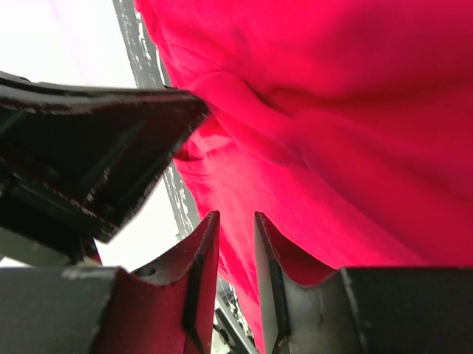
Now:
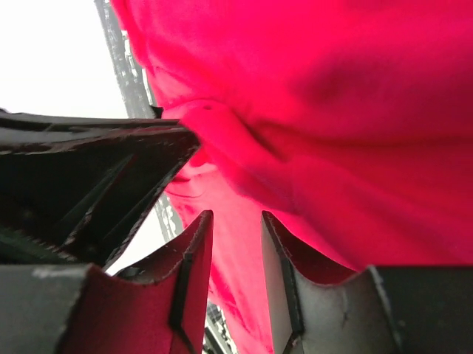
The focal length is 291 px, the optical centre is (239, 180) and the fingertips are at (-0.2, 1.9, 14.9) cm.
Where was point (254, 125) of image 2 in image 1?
[266, 92]
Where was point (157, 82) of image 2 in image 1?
[171, 60]
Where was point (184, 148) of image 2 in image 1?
[194, 116]
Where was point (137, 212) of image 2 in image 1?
[151, 175]
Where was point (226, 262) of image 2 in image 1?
[238, 238]
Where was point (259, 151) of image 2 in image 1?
[271, 115]
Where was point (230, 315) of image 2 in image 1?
[242, 291]
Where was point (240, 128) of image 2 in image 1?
[252, 96]
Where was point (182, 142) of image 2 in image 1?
[192, 110]
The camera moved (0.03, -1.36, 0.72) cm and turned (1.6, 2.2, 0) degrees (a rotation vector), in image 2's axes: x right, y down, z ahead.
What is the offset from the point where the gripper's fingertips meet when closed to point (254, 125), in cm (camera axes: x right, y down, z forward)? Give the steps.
Match in image 1: (266, 92)
Lens distortion: small
Without the rotation = (266, 92) rotated by (-1.6, -2.2, 0) degrees = (255, 101)
Disparity in y = 101 - 125 = -24 px
Pixels from centre = 101 - 180 = -79 px
Depth = (focal length * move down - pixels from centre * move ahead) / disparity = (291 * (-1.36) - (-79) * 0.72) / (-24) = (-395.76 - (-56.88)) / (-24) = -338.88 / (-24) = 14.1 cm
Right of the camera = (x - centre x) * depth / focal length = (254 - 239) * 14.1 / 291 = 0.7 cm
Down from the camera = (y - centre y) * depth / focal length = (125 - 180) * 14.1 / 291 = -2.7 cm
From the fingertips = (right, down, depth) - fingertips = (0.7, -2.7, 14.1) - (-0.2, 1.9, 14.9) = (0.9, -4.6, -0.8) cm
Would closing now pinch that exact spot? no
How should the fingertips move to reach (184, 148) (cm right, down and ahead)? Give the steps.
Match in image 1: (194, 116)
Lens distortion: small
Without the rotation = (194, 116) rotated by (-1.6, -2.2, 0) degrees = (183, 124)
Disparity in y = 124 - 148 = -24 px
Pixels from centre = 124 - 180 = -56 px
Depth = (focal length * move down - pixels from centre * move ahead) / disparity = (291 * (-1.36) - (-56) * 0.72) / (-24) = (-395.76 - (-40.32)) / (-24) = -355.44 / (-24) = 14.8 cm
Right of the camera = (x - centre x) * depth / focal length = (184 - 239) * 14.8 / 291 = -2.8 cm
Down from the camera = (y - centre y) * depth / focal length = (148 - 180) * 14.8 / 291 = -1.6 cm
From the fingertips = (right, down, depth) - fingertips = (-2.8, -1.6, 14.8) - (-0.2, 1.9, 14.9) = (-2.6, -3.5, -0.1) cm
Would closing now pinch that exact spot? no
